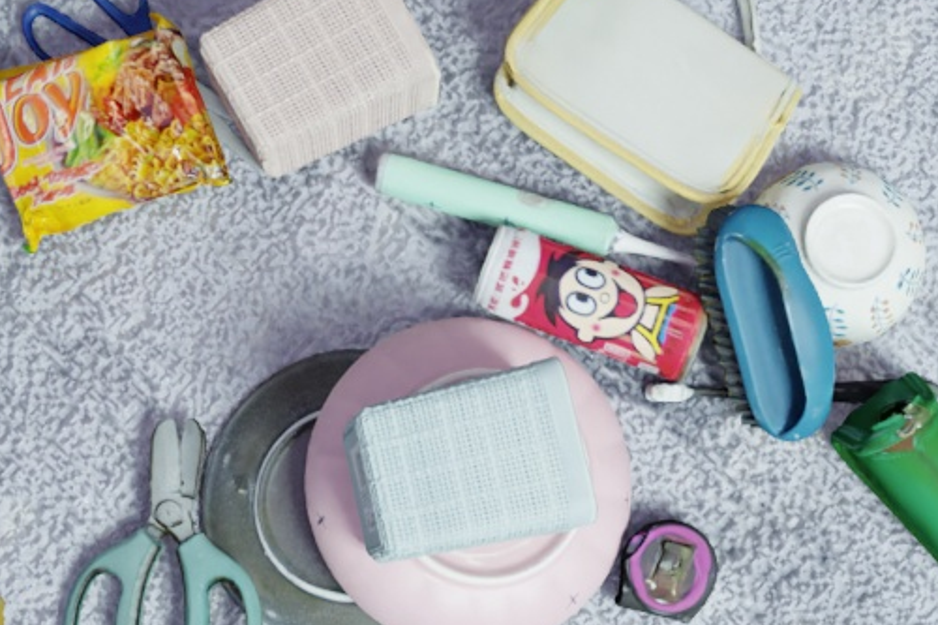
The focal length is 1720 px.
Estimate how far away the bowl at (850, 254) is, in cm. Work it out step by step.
Edges: (809, 163), (898, 322)
Real size parallel to the image plane ≈ 10.8 cm
Size in pixels = √((898 − 809)² + (322 − 163)²) = 182 px
Distance from the camera = focal length × real size ÷ size in pixels = 1720 × 10.8 ÷ 182 = 102.1 cm
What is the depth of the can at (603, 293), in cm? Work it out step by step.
Edges: (482, 262), (701, 346)
Real size parallel to the image plane ≈ 13.7 cm
Size in pixels = √((701 − 482)² + (346 − 262)²) = 235 px
Distance from the camera = focal length × real size ÷ size in pixels = 1720 × 13.7 ÷ 235 = 100.3 cm
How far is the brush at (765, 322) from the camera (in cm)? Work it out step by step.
Edges: (746, 205), (806, 437)
Real size parallel to the image plane ≈ 13.5 cm
Size in pixels = √((806 − 746)² + (437 − 205)²) = 240 px
Distance from the camera = focal length × real size ÷ size in pixels = 1720 × 13.5 ÷ 240 = 96.8 cm
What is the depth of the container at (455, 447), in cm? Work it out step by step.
Edges: (353, 489), (583, 442)
Real size parallel to the image plane ≈ 12.4 cm
Size in pixels = √((583 − 353)² + (489 − 442)²) = 235 px
Distance from the camera = focal length × real size ÷ size in pixels = 1720 × 12.4 ÷ 235 = 90.8 cm
